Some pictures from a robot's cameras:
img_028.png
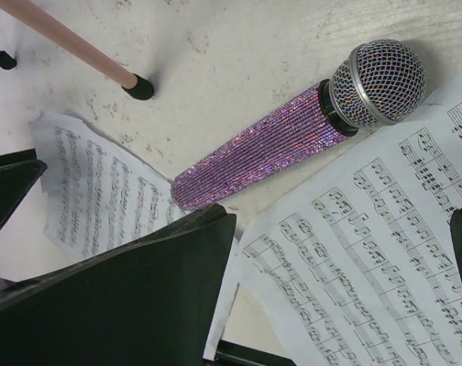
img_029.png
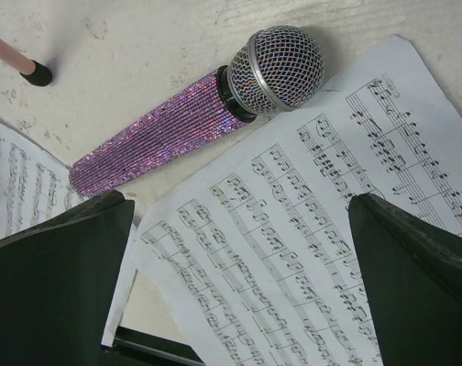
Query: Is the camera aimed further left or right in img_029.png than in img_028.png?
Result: Right.
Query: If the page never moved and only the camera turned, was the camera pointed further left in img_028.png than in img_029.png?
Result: Yes.
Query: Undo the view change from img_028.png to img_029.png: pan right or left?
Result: Left.
